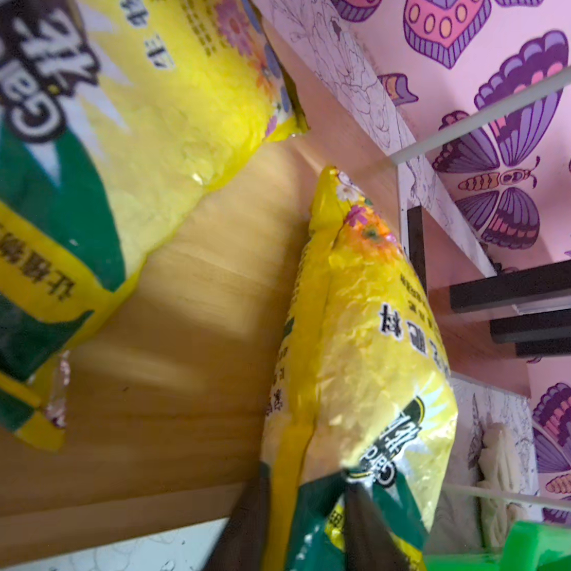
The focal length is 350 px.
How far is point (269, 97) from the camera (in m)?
0.114
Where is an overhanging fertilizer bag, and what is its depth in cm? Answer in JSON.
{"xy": [363, 410], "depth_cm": 9.4}
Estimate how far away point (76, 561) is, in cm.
10.3
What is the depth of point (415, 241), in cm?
33.3
